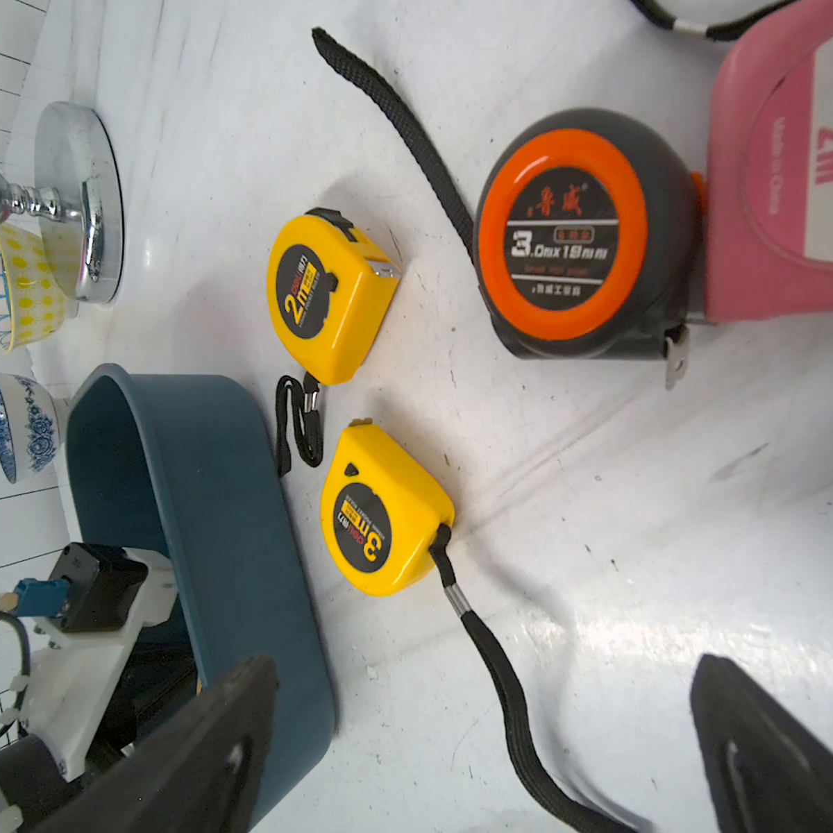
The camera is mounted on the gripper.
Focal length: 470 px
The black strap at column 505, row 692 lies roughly 7cm from the fingertips.
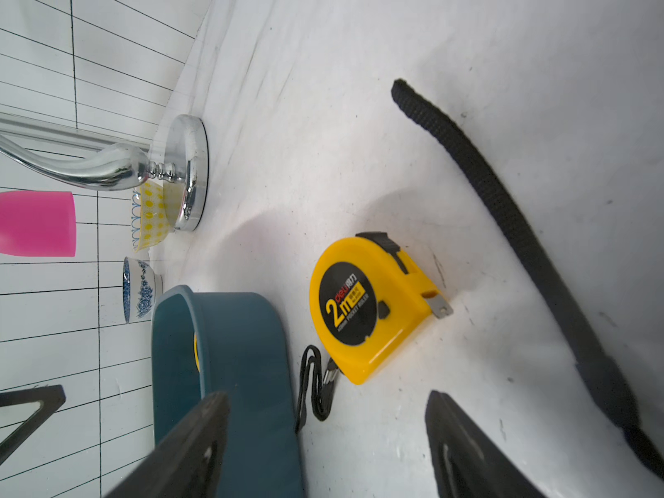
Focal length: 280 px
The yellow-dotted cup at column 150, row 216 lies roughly 43cm from the fingertips.
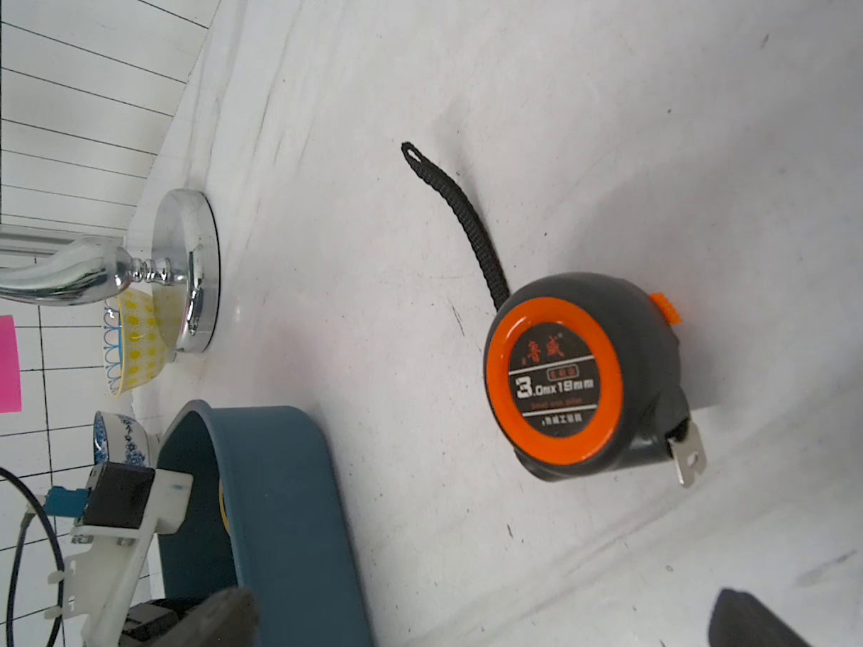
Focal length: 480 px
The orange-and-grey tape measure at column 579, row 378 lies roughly 6cm from the fingertips.
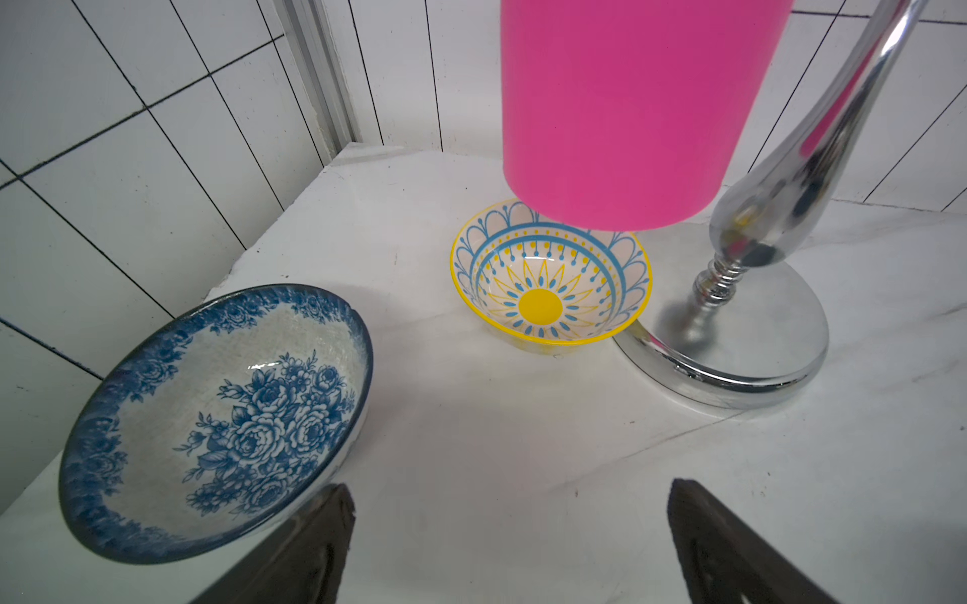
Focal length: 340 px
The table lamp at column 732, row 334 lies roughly 20cm from the fingertips.
